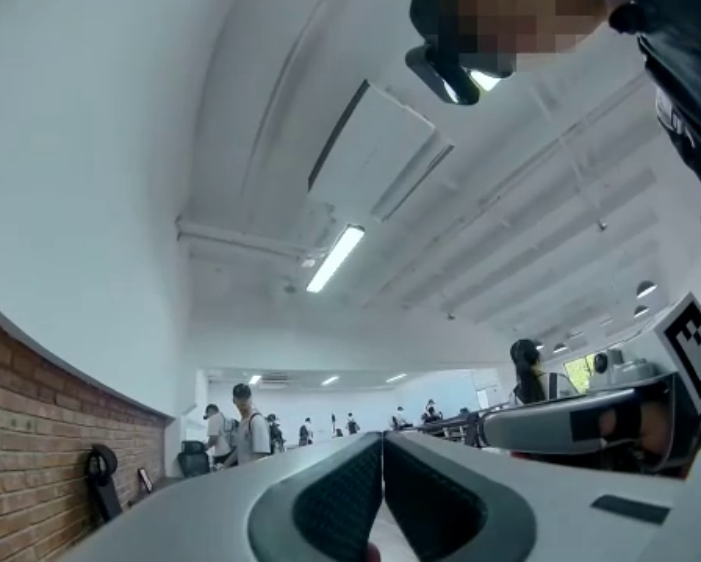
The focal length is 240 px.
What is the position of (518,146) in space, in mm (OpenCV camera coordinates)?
(1786, -1570, 2136)

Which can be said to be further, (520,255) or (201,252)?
(520,255)

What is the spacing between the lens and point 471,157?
7.529ft

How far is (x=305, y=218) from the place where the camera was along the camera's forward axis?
8.922ft

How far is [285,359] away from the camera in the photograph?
3514 millimetres

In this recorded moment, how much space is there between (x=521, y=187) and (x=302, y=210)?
111.52 inches

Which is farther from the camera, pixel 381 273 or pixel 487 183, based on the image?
pixel 381 273

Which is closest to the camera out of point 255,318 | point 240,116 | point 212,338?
point 240,116

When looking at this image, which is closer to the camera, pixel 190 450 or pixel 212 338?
pixel 190 450

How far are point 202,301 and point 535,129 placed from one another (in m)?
4.717

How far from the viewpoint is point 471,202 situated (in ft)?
9.302

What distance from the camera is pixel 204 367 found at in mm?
2888

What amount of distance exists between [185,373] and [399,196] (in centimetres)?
326.2

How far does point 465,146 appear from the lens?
7.174 feet

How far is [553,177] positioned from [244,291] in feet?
15.601

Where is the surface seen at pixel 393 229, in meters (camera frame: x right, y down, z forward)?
(0.562, -0.697, 3.143)

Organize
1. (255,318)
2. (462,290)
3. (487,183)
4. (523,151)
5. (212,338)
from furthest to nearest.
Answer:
(462,290), (255,318), (212,338), (487,183), (523,151)

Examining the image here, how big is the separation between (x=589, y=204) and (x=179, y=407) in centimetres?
663.3

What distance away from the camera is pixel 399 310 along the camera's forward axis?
516.7cm

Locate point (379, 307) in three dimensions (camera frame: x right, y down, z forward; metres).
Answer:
(0.601, 0.551, 4.918)

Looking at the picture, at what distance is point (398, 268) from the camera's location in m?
3.869

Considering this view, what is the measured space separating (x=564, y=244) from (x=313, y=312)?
4838 millimetres

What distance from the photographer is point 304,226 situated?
2812 mm
